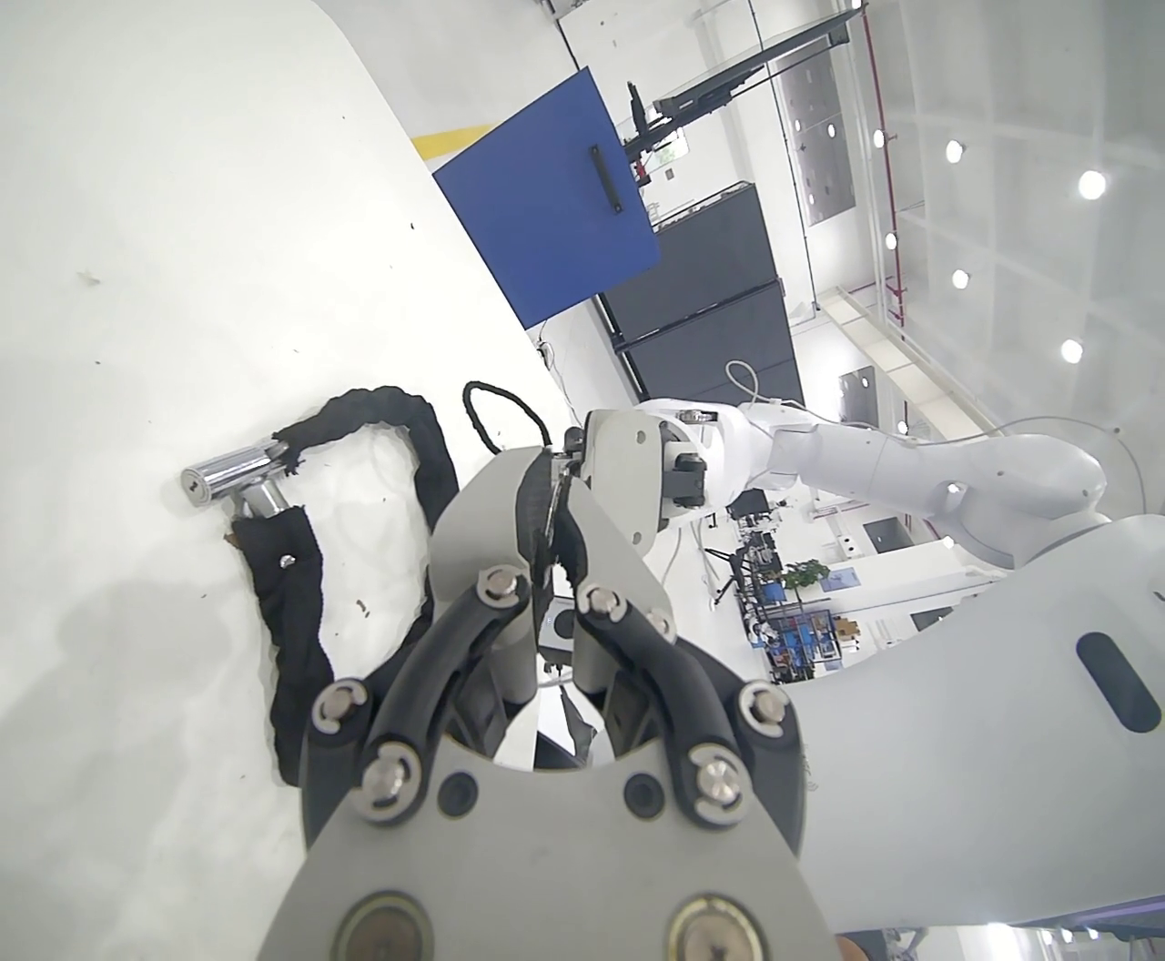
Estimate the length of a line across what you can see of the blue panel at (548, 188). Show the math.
True size ≈ 41.0 cm
Edge pixels: (509, 119), (606, 289)
Apparent size = √((606 − 509)² + (289 − 119)²) = 196 px
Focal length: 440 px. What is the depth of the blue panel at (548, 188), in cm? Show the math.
Distance = focal length × true size / apparent size = 440 × 41.0 / 196 = 92.0 cm
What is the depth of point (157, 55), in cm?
23.2
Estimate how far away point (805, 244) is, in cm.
578.0
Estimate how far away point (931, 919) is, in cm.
29.6
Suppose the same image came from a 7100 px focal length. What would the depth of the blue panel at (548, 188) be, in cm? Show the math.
Distance = focal length × true size / apparent size = 7100 × 41.0 / 196 = 1485.2 cm
